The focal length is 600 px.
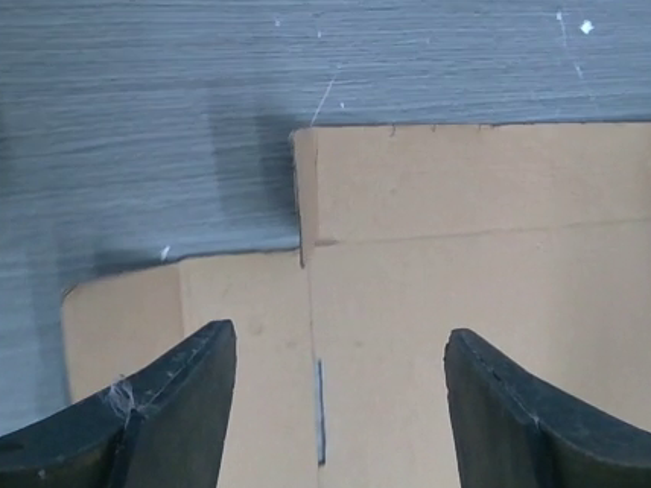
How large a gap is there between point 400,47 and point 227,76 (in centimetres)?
9.0

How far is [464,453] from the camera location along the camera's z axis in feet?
0.393

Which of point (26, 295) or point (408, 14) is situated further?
point (408, 14)

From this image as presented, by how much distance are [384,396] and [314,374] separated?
4.4cm

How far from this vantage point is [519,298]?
34.6 cm

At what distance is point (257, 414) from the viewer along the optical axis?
12.06 inches

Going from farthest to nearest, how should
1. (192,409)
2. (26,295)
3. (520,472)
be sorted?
(26,295), (192,409), (520,472)

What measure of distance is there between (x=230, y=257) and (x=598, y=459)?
0.796 feet

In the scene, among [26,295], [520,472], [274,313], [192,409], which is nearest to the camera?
[520,472]

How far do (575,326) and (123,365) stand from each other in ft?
0.860

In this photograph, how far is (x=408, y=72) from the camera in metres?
0.307

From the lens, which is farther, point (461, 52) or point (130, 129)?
point (461, 52)

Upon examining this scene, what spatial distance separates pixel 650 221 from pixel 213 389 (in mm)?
336

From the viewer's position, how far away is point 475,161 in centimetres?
32.5

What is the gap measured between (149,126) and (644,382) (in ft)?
1.131

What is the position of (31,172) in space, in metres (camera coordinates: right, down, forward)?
(-0.128, -0.031, 0.262)

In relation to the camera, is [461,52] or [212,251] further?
[461,52]

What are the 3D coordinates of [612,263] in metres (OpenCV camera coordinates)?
(0.178, 0.012, 0.363)

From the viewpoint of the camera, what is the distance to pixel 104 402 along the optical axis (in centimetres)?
9.3

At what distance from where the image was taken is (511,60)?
1.065 feet

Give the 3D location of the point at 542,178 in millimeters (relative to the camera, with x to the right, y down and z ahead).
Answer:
(125, -38, 340)

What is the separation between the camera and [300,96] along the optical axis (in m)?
0.292

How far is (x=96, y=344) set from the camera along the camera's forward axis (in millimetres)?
278
